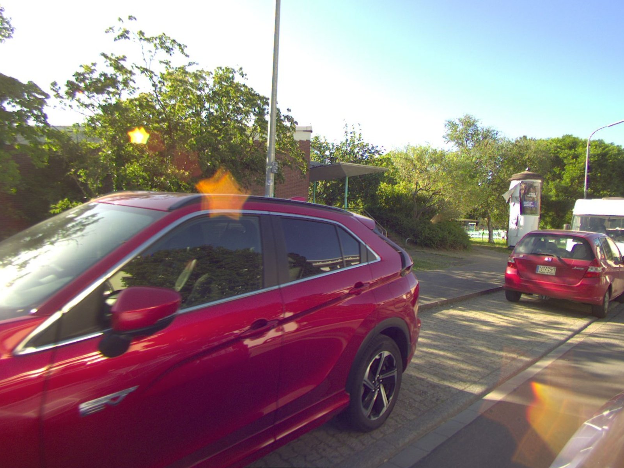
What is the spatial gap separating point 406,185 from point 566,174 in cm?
1675

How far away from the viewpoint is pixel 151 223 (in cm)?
175

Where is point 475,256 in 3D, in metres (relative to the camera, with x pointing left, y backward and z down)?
(-6.63, -16.37, 0.88)

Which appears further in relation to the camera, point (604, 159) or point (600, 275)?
point (604, 159)

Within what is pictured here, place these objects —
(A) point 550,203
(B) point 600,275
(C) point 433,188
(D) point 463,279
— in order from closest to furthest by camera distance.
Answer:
1. (B) point 600,275
2. (D) point 463,279
3. (C) point 433,188
4. (A) point 550,203

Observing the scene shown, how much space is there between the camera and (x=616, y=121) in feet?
92.6

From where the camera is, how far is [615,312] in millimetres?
7656

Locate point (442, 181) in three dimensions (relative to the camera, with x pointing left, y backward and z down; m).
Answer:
(-5.90, -18.18, -2.30)

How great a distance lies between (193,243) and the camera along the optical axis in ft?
5.92

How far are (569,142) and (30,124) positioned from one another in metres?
36.9

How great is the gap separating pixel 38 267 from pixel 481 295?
839 centimetres

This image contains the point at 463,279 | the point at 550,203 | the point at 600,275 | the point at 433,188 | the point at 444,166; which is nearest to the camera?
the point at 600,275

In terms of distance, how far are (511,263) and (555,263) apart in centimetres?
72

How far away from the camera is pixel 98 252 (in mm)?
1618

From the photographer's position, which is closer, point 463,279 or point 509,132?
point 463,279

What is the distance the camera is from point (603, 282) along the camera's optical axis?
7.11 m

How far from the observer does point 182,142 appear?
10.6m

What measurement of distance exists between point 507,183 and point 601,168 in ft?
26.4

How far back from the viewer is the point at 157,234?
1.70m

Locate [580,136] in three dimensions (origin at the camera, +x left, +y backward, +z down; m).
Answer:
(-21.27, -32.37, -7.49)

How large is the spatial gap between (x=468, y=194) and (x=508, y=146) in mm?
9732

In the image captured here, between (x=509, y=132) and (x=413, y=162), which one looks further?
(x=509, y=132)

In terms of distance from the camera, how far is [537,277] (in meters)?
7.69
